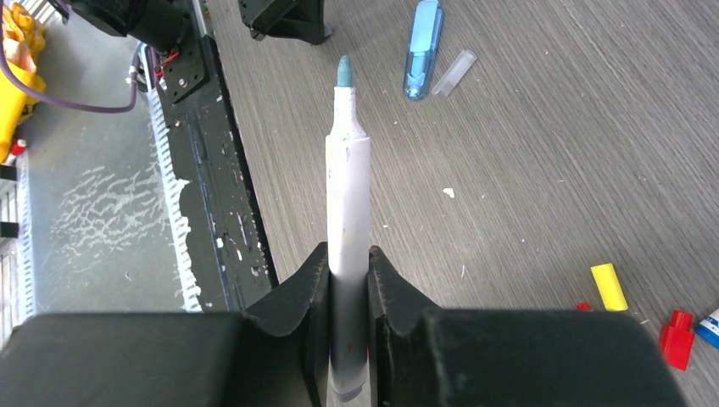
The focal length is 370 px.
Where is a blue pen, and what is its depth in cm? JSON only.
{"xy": [413, 82], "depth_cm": 32.0}
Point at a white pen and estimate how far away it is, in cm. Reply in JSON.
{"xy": [348, 140], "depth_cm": 9.8}
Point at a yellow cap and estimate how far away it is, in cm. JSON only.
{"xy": [603, 271], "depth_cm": 24.1}
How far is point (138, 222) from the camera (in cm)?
48.7
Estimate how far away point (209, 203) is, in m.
0.432
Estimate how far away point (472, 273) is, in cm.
28.6
